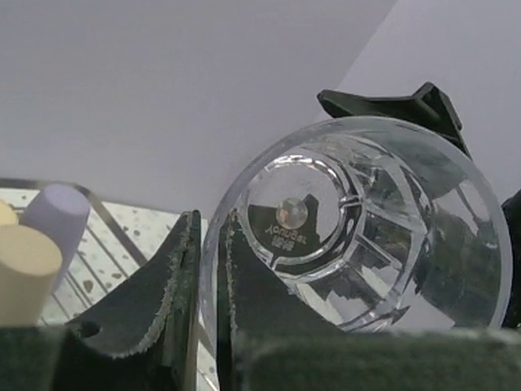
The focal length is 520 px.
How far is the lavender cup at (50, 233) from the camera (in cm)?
54.4
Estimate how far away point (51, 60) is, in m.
0.692
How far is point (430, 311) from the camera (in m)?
0.157
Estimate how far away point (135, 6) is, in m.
0.716
